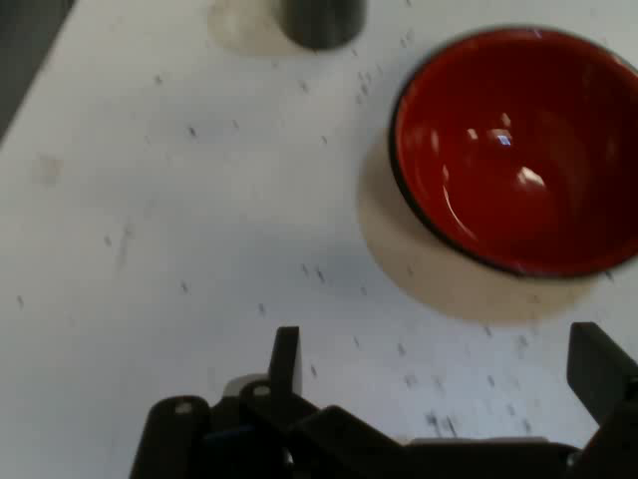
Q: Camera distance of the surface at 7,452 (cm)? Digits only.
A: 32.5
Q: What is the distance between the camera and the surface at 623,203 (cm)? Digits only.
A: 34.4
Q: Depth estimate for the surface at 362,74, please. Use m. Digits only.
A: 0.426
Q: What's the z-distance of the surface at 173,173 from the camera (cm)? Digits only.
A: 39.5
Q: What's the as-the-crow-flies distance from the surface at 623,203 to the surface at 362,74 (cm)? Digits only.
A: 18.9
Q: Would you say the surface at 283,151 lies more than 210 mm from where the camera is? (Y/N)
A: Y
